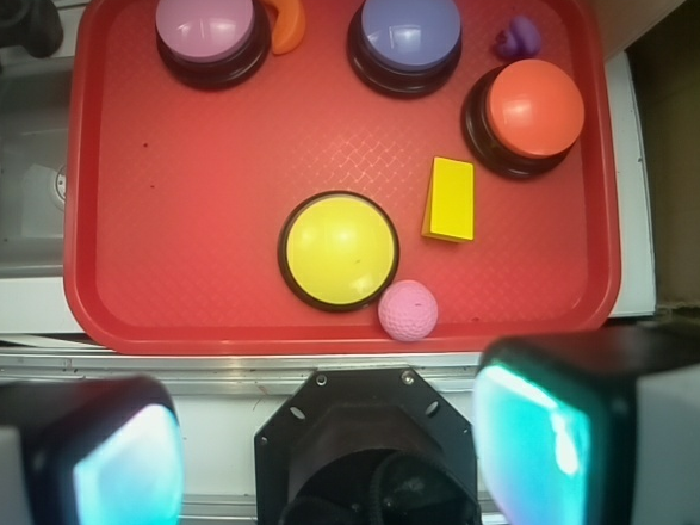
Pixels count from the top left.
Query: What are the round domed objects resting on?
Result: A red tray
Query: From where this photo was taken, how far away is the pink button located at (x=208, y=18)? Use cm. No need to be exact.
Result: 26 centimeters
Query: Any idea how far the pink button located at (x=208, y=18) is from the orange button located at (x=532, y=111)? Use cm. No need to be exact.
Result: 23 centimeters
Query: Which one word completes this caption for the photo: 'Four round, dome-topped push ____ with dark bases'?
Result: Buttons
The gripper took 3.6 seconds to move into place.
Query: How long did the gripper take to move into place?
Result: It took 3.6 seconds.
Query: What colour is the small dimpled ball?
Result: Pink
